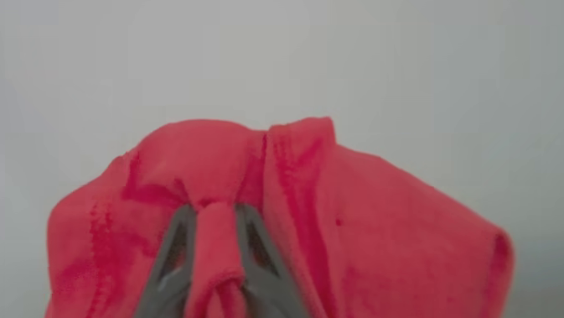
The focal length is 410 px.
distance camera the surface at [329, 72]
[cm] The surface at [329, 72] sits about 45.6 cm away.
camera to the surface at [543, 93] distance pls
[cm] 44.5 cm, roughly.
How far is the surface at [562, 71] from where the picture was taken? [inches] It's about 17.0 in away.
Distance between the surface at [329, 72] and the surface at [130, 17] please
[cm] Approximately 23.3 cm.
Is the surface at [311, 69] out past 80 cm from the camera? No.
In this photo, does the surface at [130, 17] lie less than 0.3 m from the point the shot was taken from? No.
